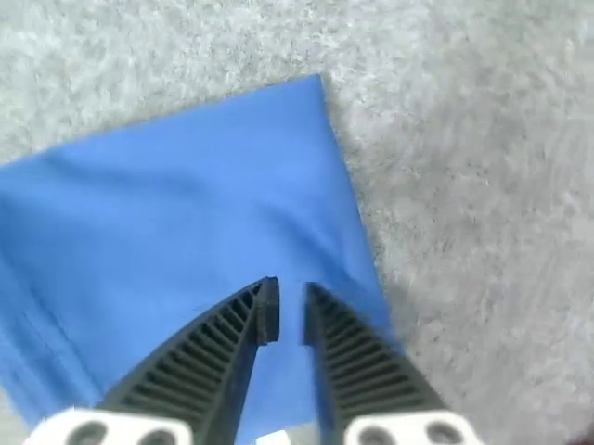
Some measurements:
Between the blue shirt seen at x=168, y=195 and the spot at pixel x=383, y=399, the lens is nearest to the spot at pixel x=383, y=399.
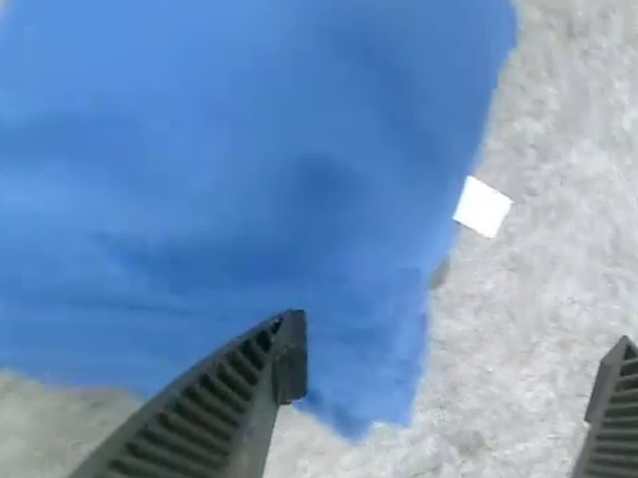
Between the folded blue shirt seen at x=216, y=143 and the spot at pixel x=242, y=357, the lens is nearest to the spot at pixel x=242, y=357.
